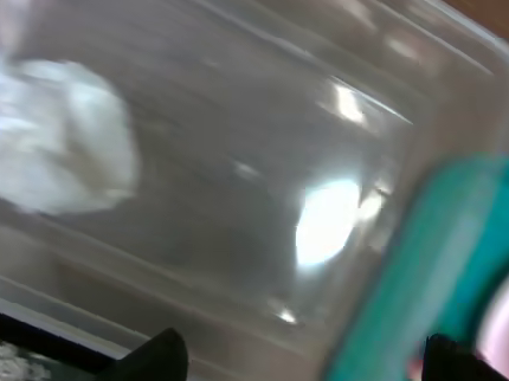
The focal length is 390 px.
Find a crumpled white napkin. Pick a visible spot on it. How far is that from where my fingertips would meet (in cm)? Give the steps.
Where the fingertips would meet: at (302, 350), depth ≈ 9.5 cm
Crumpled white napkin: at (37, 133), depth ≈ 19.7 cm
Ahead = object depth - fingertip depth = 19.7 - 9.5 = 10.2 cm
Right of the fingertips ≈ -13.9 cm
Down from the fingertips ≈ -7.6 cm
Straight-line distance = √(ahead² + right² + down²) = √(10.2² + (-13.9)² + (-7.6)²) = 18.8 cm
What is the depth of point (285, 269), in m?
0.258
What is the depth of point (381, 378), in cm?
26.9
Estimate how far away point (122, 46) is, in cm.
23.7
